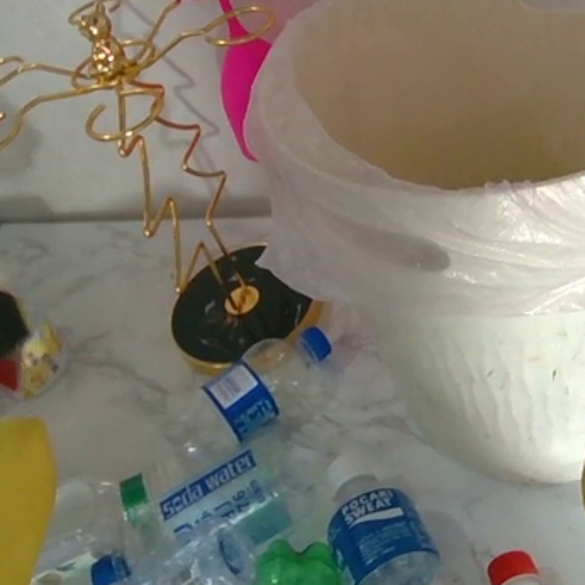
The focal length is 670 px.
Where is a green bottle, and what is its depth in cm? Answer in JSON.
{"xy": [287, 573], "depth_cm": 42.4}
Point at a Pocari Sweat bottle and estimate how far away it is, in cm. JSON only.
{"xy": [278, 378], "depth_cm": 57.9}
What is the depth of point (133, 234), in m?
0.834
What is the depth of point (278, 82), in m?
0.381
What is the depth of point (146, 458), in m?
0.581
